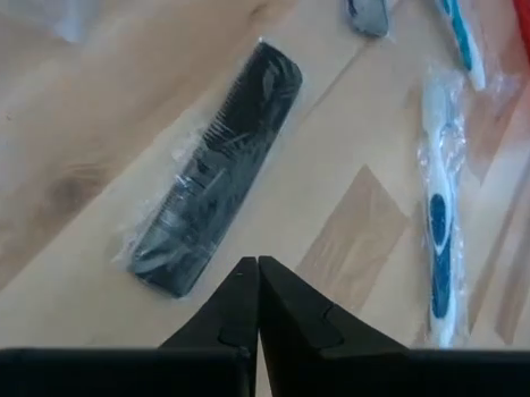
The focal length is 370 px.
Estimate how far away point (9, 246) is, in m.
0.119
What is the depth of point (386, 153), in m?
0.210
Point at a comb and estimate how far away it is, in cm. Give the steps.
Pixel: (216, 196)
Endpoints: (192, 155), (249, 188)
Apparent size = sqrt((249 - 192)^2 + (188 - 155)^2) = 66 px
True size ≈ 2.9 cm
Depth = focal length * true size / apparent size = 370 * 2.9 / 66 = 16.3 cm
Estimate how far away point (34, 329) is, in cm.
12.0
